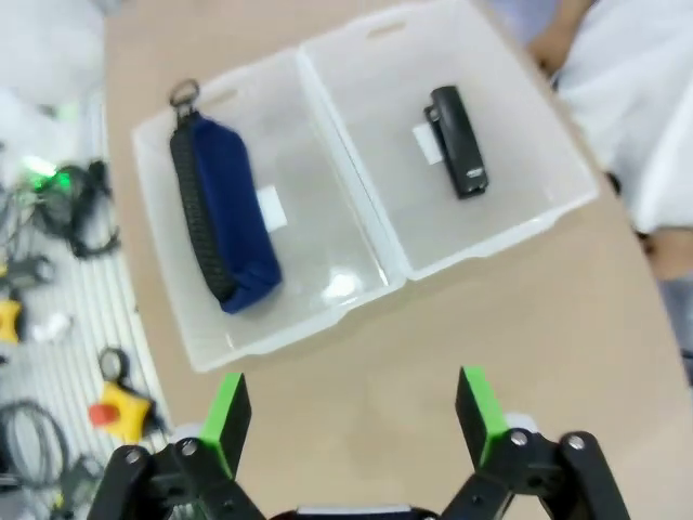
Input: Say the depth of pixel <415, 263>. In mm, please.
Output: About 406 millimeters
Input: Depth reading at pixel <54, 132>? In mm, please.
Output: About 609 millimeters
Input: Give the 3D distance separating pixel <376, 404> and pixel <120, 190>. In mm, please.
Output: About 432 millimeters
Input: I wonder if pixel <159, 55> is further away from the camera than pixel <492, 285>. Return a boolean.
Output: True
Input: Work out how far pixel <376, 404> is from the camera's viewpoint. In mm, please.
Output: About 388 millimeters
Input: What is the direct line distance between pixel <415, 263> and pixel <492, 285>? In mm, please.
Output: About 86 millimeters
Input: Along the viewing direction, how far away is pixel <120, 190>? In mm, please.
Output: About 474 millimeters
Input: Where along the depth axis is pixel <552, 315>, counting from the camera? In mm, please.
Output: About 380 millimeters
